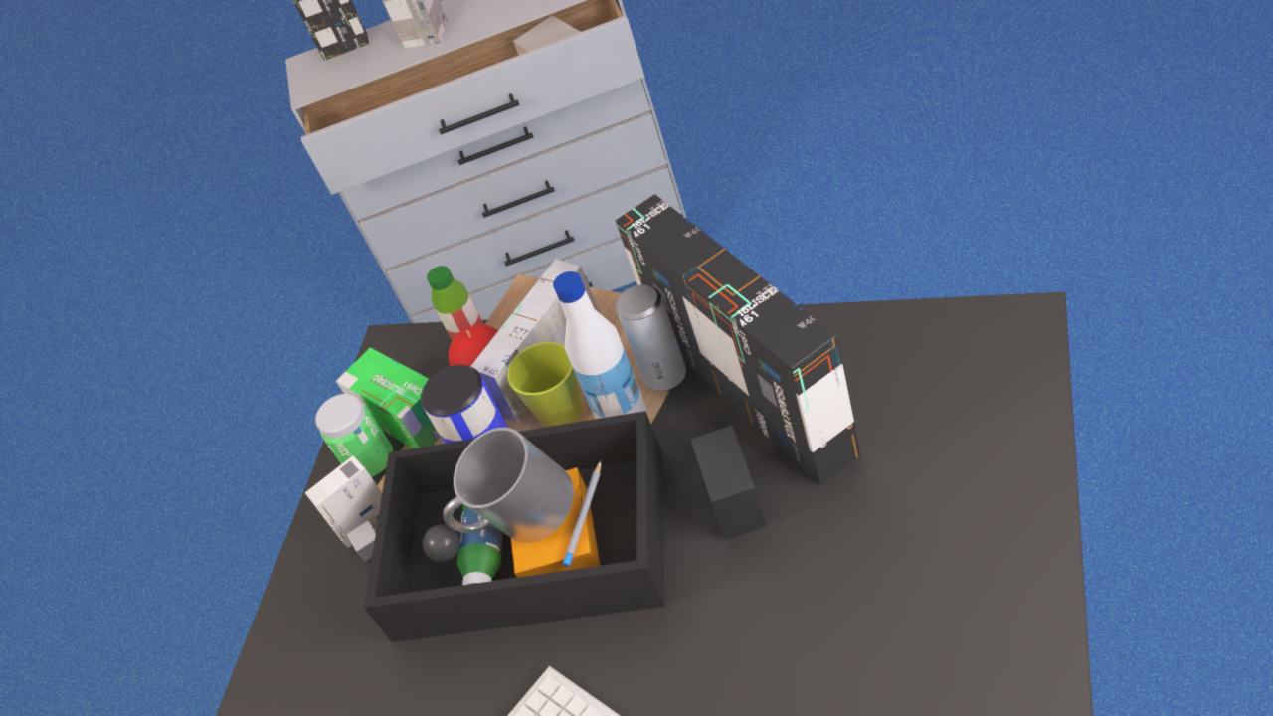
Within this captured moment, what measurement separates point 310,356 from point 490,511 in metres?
1.79

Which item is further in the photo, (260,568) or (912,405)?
(260,568)

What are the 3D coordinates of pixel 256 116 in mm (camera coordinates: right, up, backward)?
(-1104, 700, -3696)

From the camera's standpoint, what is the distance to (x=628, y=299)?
55.94 inches

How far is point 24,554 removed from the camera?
2771 millimetres

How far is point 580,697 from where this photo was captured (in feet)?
4.10

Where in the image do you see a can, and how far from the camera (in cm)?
(459, 404), 141.4 cm

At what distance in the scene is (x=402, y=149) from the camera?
2.35m

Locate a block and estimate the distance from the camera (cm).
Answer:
(728,482), 130.3 cm

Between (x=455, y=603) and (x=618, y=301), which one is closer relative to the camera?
(x=455, y=603)

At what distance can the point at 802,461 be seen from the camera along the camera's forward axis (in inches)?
53.65

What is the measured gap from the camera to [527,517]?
1.30 m

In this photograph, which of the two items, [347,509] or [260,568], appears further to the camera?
[260,568]

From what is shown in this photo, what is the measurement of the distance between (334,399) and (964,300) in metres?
0.74

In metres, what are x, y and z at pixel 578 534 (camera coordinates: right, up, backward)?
(-0.061, -0.184, -1.326)

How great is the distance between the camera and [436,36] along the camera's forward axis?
2.35 meters

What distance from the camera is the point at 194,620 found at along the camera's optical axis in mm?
2534

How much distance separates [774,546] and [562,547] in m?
0.22

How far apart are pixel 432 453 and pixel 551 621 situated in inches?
9.39
